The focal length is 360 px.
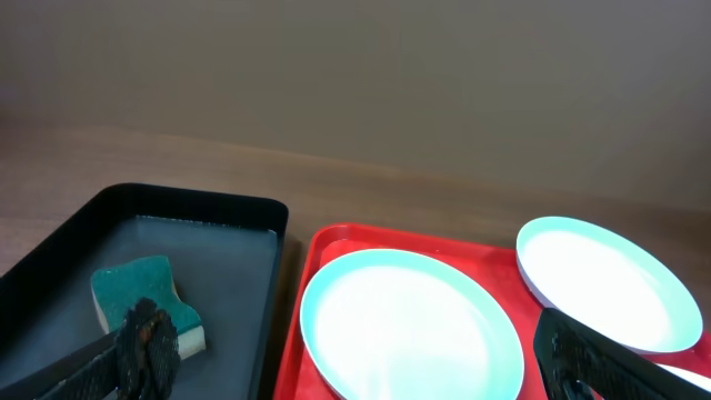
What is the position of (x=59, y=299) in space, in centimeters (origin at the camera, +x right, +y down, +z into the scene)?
(-23.5, 7.8, 28.2)

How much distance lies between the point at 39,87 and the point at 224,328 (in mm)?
510

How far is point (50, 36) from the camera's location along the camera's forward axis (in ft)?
1.613

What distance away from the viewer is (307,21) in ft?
1.649

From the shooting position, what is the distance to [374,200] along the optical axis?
0.506 metres

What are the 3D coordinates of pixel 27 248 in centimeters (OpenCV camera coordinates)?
(-30.1, 4.3, 32.6)

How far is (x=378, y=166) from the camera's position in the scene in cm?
60.9

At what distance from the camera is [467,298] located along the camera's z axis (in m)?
0.349

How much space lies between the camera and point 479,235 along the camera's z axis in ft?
1.546

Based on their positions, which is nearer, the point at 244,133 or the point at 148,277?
the point at 148,277

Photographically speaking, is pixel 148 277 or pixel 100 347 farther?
pixel 148 277

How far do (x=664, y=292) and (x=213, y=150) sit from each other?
1.998 feet

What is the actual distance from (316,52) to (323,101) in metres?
0.072

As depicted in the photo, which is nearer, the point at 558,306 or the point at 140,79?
the point at 558,306

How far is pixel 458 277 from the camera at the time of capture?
361mm

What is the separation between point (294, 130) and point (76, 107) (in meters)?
0.331

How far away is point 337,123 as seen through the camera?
0.581 meters
